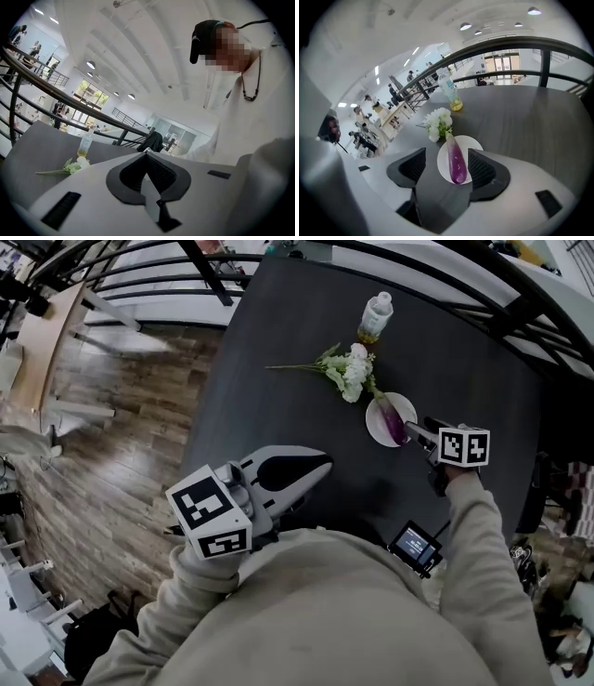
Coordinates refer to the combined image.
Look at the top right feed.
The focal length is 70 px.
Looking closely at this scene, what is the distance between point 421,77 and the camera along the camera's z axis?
820mm

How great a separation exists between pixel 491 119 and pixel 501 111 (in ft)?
0.18

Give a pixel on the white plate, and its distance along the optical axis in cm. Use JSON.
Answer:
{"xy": [442, 159], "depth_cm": 21.2}

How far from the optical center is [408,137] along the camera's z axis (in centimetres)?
41.0

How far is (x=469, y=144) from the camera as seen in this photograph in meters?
0.21

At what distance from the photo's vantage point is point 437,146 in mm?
273

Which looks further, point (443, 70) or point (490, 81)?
point (490, 81)

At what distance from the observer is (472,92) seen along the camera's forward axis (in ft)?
1.42

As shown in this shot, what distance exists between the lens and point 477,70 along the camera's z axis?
569.2cm

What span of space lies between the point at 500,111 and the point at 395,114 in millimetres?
1836

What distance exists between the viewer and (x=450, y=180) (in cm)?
15.1

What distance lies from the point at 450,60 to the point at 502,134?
2.034 feet

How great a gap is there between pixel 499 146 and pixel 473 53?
557 millimetres

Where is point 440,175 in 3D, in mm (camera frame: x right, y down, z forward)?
(-19, 190, 184)

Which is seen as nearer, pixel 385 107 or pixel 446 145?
pixel 446 145

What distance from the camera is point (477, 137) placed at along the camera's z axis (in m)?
0.22

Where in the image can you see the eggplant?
(455,162)

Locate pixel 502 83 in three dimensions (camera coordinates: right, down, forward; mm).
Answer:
(4797, -2741, 4683)

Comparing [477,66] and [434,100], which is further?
[477,66]
